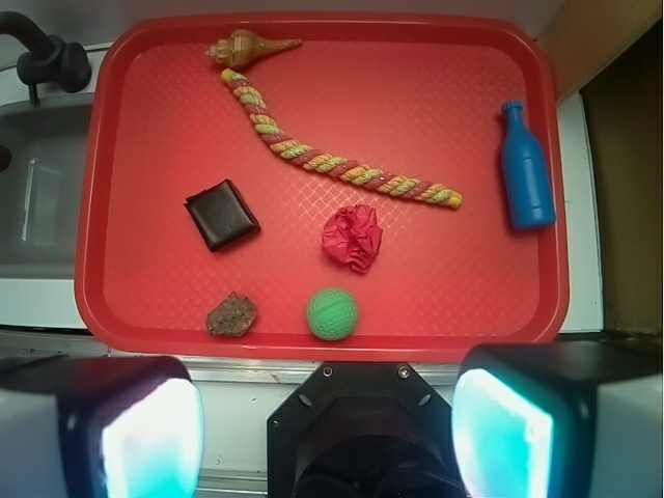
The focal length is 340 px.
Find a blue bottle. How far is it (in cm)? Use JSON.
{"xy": [524, 165], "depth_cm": 27.2}
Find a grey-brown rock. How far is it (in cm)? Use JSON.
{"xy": [230, 314], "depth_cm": 27.5}
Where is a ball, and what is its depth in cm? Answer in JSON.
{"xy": [332, 314], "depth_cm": 26.6}
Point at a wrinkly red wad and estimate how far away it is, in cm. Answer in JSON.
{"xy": [354, 238], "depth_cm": 26.8}
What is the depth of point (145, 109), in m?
0.303
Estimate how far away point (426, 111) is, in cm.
30.2
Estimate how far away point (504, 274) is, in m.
0.292
